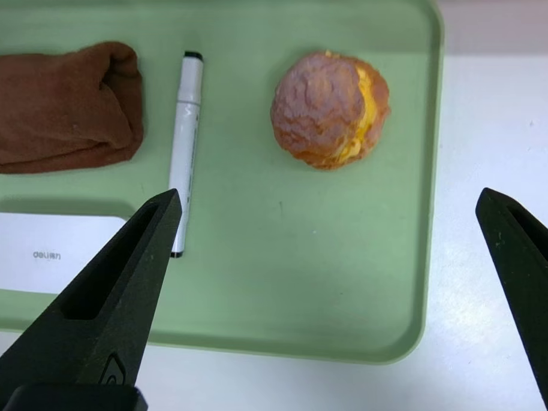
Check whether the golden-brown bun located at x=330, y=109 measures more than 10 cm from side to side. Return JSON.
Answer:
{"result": false}
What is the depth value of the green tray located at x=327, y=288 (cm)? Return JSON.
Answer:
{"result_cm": 29.3}
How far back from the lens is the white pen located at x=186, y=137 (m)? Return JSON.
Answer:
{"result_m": 0.283}
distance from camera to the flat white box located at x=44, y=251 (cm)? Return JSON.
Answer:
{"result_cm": 28.6}
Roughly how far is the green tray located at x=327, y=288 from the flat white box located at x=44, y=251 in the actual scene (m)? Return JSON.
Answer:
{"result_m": 0.211}
